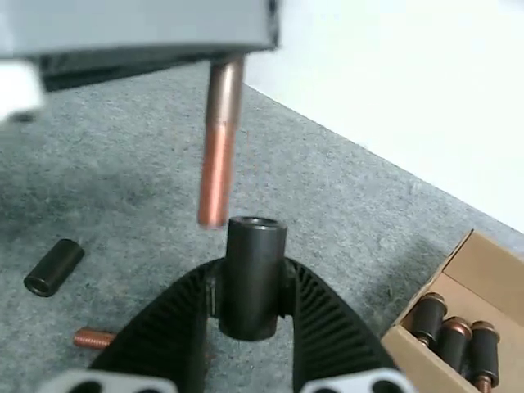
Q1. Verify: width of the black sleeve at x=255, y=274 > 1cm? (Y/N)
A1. Y

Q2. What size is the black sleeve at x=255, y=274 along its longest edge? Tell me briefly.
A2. It comes to about 3.9cm.

